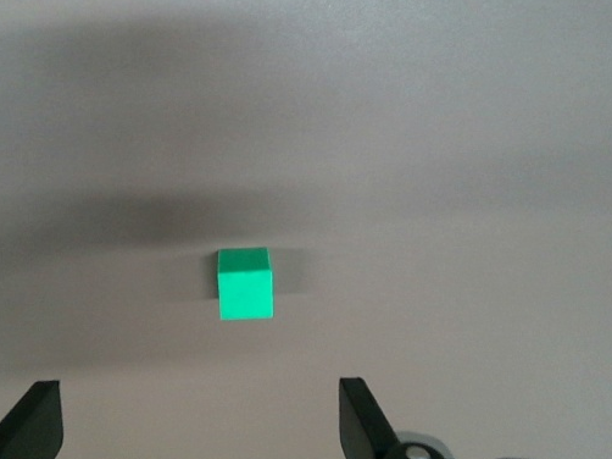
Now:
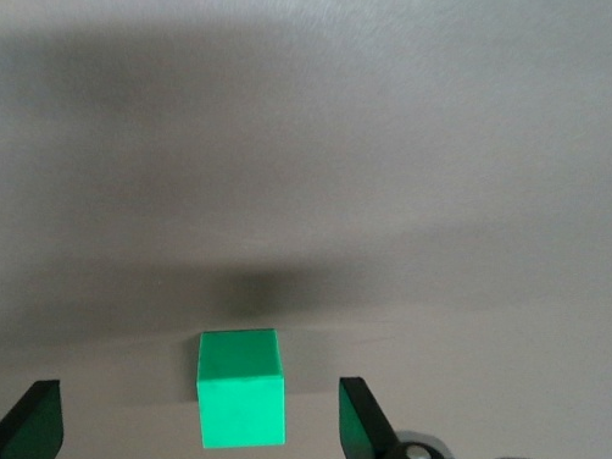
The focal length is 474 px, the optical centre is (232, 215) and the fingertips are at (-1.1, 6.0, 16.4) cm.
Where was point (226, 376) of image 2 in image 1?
[236, 271]
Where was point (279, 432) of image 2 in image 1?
[269, 309]
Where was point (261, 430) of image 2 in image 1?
[258, 308]
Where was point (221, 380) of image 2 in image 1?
[232, 273]
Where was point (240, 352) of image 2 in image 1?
[244, 259]
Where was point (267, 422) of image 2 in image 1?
[261, 303]
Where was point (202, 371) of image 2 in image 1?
[220, 269]
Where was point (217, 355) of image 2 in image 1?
[229, 259]
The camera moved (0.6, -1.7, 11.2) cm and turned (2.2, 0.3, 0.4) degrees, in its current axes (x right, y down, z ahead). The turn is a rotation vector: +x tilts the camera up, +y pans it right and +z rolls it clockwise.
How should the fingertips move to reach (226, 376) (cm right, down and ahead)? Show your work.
Same point in image 1: (236, 271)
Lens distortion: small
Corrected for the turn = (236, 271) rotated by (-2.2, -0.3, -0.4) degrees = (234, 290)
Parallax in y = 290 - 376 = -86 px
Pixels from centre = 290 - 215 = 75 px
Depth = (focal length × move down - pixels from centre × move ahead) / parallax = (474 × (-1.7) - 75 × 11.2) / (-86) = (-805.8 - 840) / (-86) = -1645.8 / (-86) = 19.1 cm
Right of the camera = (x - centre x) × depth / focal length = (226 - 232) × 19.1 / 474 = -0.2 cm
Down from the camera = (y - centre y) × depth / focal length = (376 - 215) × 19.1 / 474 = 6.5 cm
From the fingertips = (right, down, depth) - fingertips = (-0.2, 6.5, 19.1) - (-1.1, 6.0, 16.4) = (0.9, 0.5, 2.7) cm
Between the fingers? no
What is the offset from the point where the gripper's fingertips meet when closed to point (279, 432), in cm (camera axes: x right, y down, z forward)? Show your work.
Same point in image 1: (269, 309)
Lens distortion: small
Corrected for the turn = (269, 309) rotated by (-2.2, -0.3, -0.4) degrees = (268, 328)
Parallax in y = 328 - 432 = -104 px
Pixels from centre = 328 - 215 = 113 px
Depth = (focal length × move down - pixels from centre × move ahead) / parallax = (474 × (-1.7) - 113 × 11.2) / (-104) = (-805.8 - 1265.6) / (-104) = -2071.4 / (-104) = 19.9 cm
Right of the camera = (x - centre x) × depth / focal length = (279 - 232) × 19.9 / 474 = 2.0 cm
Down from the camera = (y - centre y) × depth / focal length = (432 - 215) × 19.9 / 474 = 9.1 cm
From the fingertips = (right, down, depth) - fingertips = (2.0, 9.1, 19.9) - (-1.1, 6.0, 16.4) = (3.1, 3.1, 3.5) cm
Between the fingers? no
